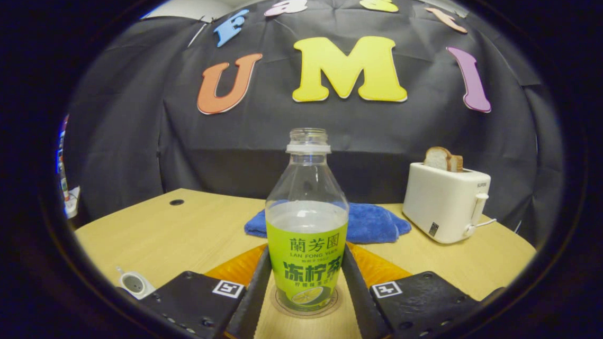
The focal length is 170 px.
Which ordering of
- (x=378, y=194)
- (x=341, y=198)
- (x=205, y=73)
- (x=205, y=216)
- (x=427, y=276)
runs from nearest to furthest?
(x=427, y=276) → (x=341, y=198) → (x=205, y=216) → (x=378, y=194) → (x=205, y=73)

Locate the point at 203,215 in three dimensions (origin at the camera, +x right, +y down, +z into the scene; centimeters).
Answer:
(-28.5, 14.9, 41.7)

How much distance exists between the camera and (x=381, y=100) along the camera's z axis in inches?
16.69

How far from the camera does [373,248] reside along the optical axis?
0.27m

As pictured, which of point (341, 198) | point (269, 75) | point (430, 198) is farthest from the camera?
point (269, 75)

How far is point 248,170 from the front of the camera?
23.40 inches

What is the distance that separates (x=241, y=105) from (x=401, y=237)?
26.84 inches

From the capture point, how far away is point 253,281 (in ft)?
0.25

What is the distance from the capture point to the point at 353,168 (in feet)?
1.57

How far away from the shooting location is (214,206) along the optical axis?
49.4 cm

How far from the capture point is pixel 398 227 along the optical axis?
1.030 ft

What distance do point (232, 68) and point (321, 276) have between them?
0.84 meters

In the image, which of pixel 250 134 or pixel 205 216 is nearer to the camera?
pixel 205 216

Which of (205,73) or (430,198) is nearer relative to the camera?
(430,198)

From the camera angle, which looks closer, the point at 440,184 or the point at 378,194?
the point at 440,184

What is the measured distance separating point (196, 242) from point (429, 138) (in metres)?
0.67

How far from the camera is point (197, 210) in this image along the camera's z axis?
1.485 ft

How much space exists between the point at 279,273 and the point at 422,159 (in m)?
0.48

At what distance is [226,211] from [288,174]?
433mm

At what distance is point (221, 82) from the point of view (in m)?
0.61

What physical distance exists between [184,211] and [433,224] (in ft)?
2.17

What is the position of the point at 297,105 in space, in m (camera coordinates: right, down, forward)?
(-0.014, -0.231, 0.512)

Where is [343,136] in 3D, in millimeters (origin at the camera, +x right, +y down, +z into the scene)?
(121, -107, 473)
